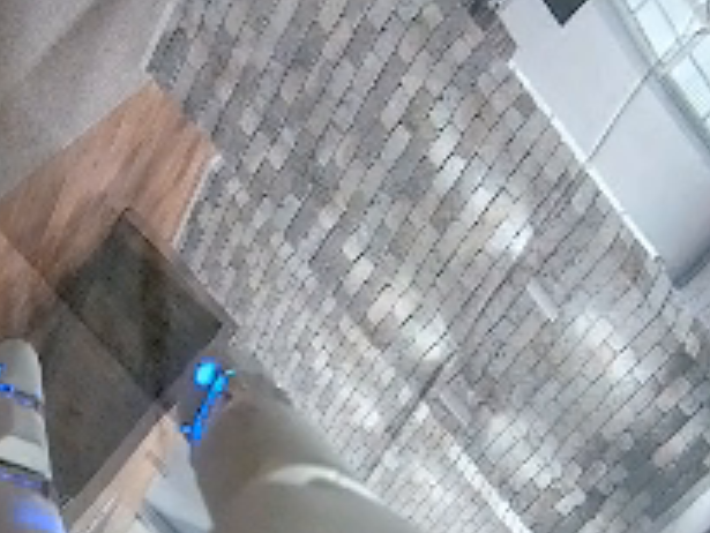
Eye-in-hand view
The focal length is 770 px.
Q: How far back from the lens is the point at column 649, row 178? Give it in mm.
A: Close to 892 millimeters.
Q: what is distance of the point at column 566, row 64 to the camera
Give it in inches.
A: I'd say 33.4 inches.
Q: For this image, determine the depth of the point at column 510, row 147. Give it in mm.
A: It's roughly 797 millimeters from the lens.
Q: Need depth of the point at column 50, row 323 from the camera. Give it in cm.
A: It's 51.4 centimeters away.
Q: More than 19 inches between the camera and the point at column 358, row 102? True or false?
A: True.
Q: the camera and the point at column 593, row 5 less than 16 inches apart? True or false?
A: False.
